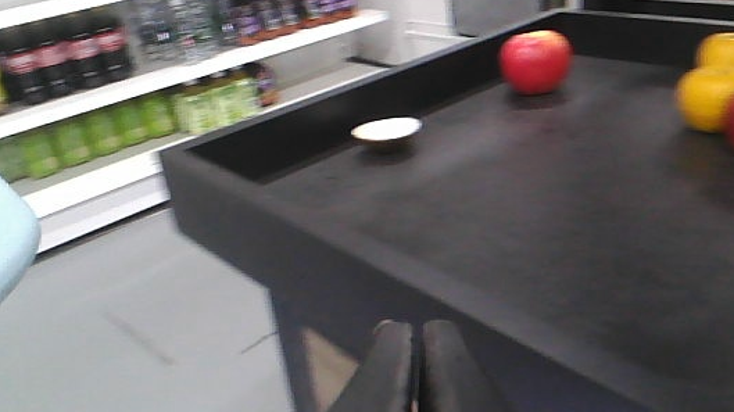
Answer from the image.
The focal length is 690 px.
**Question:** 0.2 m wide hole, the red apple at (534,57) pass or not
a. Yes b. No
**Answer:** a.

